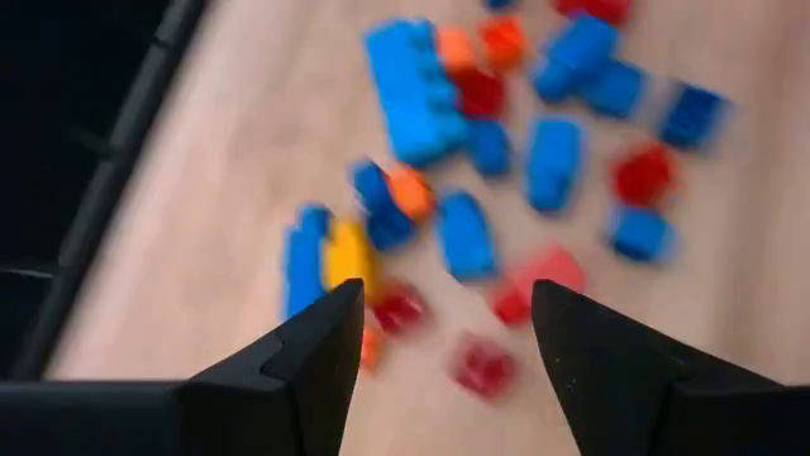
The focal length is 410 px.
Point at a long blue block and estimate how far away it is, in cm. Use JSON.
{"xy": [554, 150], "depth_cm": 26.2}
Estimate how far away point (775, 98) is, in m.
0.254
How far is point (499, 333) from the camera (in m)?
0.274
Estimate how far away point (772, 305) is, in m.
0.228
